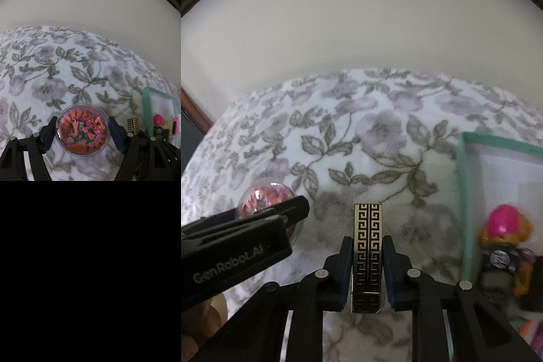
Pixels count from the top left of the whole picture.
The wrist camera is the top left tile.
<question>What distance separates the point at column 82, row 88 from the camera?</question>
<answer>Somewhere near 7.0 in.</answer>
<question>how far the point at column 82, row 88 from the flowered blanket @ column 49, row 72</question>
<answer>Estimated: 3.3 in.</answer>
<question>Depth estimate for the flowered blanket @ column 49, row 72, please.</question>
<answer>About 6.8 in.</answer>
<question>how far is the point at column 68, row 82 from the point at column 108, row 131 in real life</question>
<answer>Looks like 4.9 in.</answer>
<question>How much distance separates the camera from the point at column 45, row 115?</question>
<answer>About 5.3 in from the camera.</answer>
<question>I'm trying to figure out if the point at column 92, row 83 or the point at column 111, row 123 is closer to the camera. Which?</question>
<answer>The point at column 111, row 123 is closer.</answer>
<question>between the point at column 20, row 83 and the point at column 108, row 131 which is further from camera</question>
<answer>The point at column 20, row 83 is the more distant one.</answer>
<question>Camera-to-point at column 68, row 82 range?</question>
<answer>Around 6.9 in.</answer>
